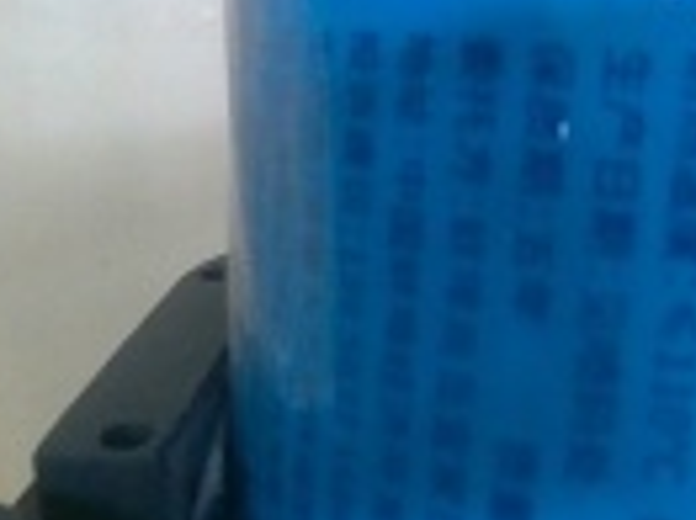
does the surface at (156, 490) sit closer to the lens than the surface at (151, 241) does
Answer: Yes
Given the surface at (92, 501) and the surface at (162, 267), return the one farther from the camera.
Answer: surface at (162, 267)
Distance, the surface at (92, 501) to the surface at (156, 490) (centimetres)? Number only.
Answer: 0.4
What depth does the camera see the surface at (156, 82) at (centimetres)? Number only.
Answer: 24.9
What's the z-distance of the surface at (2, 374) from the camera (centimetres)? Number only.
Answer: 26.1
